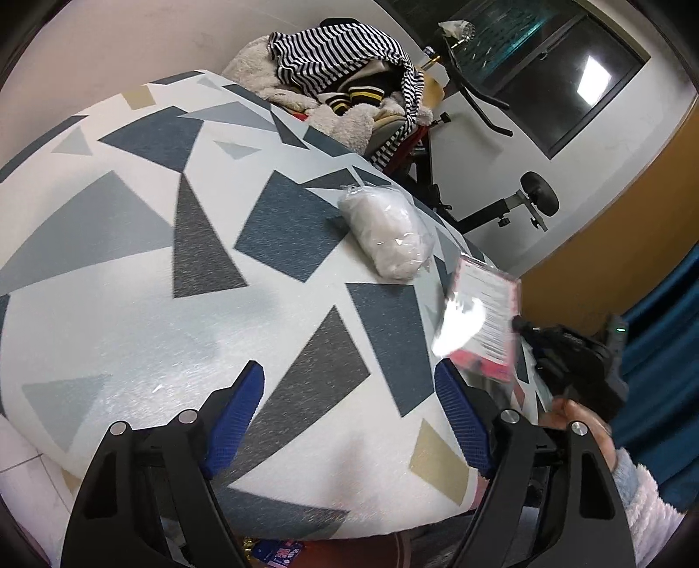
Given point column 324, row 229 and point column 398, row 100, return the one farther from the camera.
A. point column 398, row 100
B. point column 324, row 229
A
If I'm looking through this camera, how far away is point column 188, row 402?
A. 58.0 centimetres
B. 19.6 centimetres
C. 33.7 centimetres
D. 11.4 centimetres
D
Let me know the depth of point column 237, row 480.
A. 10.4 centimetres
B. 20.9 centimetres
A
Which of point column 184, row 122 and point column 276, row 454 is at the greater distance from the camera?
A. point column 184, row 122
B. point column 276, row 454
A
